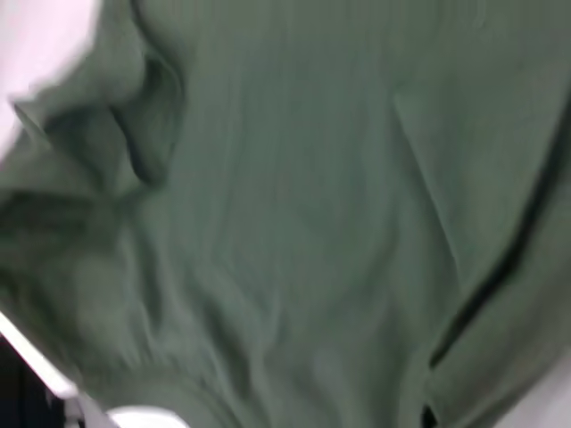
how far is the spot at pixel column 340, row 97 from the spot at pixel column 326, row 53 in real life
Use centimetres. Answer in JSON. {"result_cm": 2.8}
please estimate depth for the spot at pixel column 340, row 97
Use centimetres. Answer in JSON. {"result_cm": 31.6}
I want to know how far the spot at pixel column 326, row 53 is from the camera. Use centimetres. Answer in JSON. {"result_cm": 31.9}
